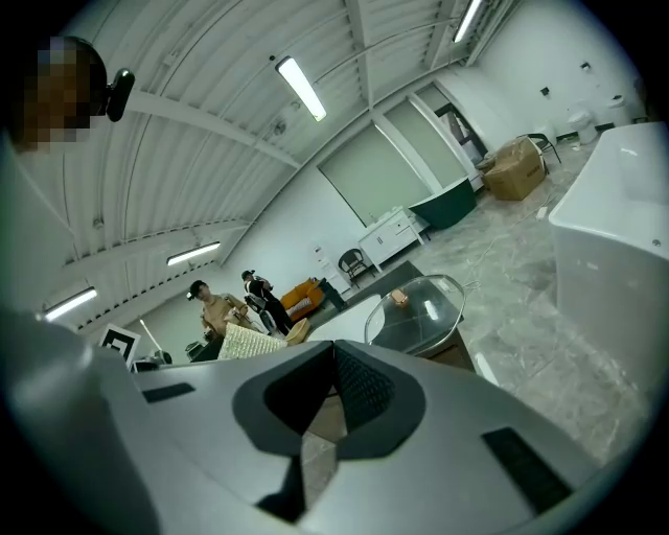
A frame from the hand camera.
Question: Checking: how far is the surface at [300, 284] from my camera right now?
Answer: Depth: 3.78 m.

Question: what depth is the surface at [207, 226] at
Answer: I'd estimate 2.56 m.

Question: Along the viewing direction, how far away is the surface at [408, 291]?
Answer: Estimated at 0.50 m.

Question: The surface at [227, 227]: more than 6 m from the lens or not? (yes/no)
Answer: No.

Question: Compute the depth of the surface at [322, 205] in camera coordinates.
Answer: That's 3.40 m.

